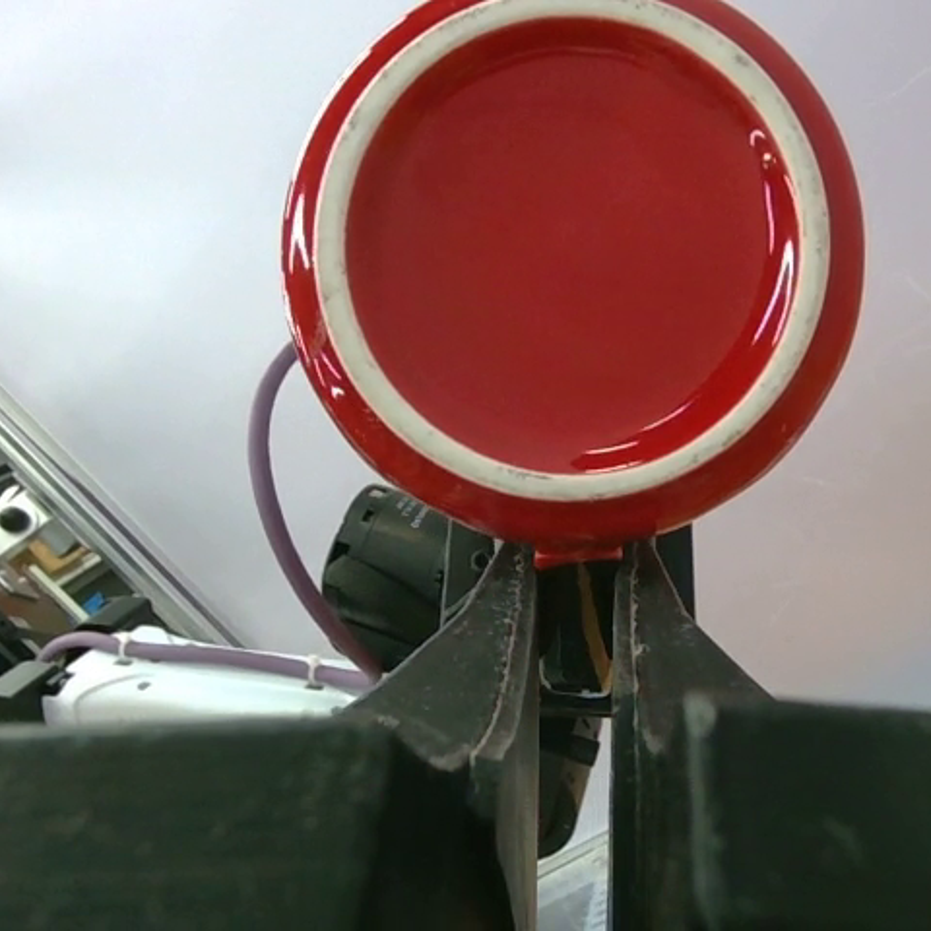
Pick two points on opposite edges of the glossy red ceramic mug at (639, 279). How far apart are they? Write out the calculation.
Actual span ≈ 8.4 cm
Edges: (286, 279), (860, 279)
Apparent span = 860 − 286 = 574 px
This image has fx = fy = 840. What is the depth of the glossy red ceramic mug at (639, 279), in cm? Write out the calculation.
Distance from the camera = focal length × actual span / apparent span = 840 × 8.4 / 574 = 12.3 cm
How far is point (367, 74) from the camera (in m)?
0.120
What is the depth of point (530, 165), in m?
0.123
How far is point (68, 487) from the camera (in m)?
0.752
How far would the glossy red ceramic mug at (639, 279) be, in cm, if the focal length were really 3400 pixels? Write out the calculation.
Distance from the camera = focal length × actual span / apparent span = 3400 × 8.4 / 574 = 49.8 cm
